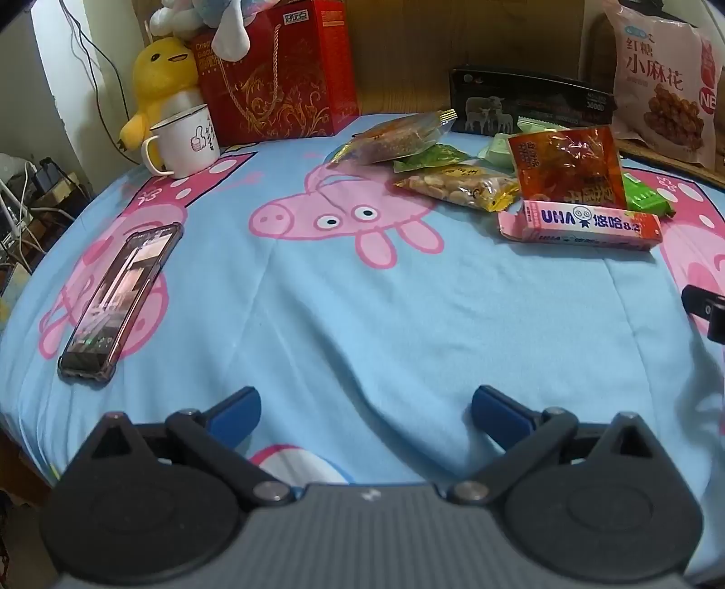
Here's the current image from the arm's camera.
Q1. How far is the pink candy box from where the picture was taken, in centimetres?
A1. About 18.3cm.

Q2. Estimate the distance from the camera to the yellow plush duck. I need it in centimetres.
A2. About 31.6cm.

Q3. Looking at this photo, what's the depth of the red-orange packet seen at 567,167, in centimetres?
A3. About 19.4cm.

Q4. Find the black box. Give the pixel, then the depth in centimetres.
A4. 529,105, 29.6cm

